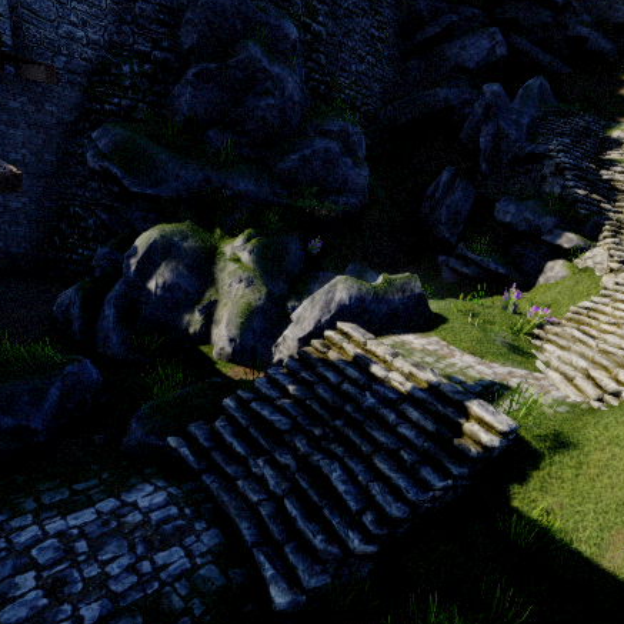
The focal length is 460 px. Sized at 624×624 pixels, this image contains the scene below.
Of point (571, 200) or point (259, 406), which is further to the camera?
point (571, 200)

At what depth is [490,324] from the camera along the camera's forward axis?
35.7ft

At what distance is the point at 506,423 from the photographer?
6240mm

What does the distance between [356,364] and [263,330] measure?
15.9ft

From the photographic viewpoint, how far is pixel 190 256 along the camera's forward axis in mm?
12838

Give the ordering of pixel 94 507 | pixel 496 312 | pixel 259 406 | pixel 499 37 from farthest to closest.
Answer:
pixel 499 37, pixel 496 312, pixel 259 406, pixel 94 507

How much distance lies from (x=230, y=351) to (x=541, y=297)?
9.04 metres

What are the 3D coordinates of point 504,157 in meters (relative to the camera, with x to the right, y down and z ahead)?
(8.09, -6.28, 19.49)

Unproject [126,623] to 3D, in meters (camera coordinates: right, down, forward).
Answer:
(-2.00, 3.37, 4.67)

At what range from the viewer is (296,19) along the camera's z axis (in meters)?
20.3

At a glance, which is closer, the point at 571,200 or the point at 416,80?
the point at 571,200

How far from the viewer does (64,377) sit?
27.0 ft

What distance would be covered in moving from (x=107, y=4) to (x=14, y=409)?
14.6 metres

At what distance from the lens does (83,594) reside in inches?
193

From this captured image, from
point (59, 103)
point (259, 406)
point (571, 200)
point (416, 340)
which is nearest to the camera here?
point (259, 406)

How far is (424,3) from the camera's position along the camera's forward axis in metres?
23.3

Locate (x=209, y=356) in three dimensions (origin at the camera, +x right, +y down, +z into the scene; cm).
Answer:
(-259, 120, 1182)

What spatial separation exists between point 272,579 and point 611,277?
11.7m

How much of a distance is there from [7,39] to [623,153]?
69.0 ft

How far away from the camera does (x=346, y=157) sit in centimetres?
1802

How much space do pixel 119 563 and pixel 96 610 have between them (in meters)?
0.60

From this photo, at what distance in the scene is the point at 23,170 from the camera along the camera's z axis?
16.2m
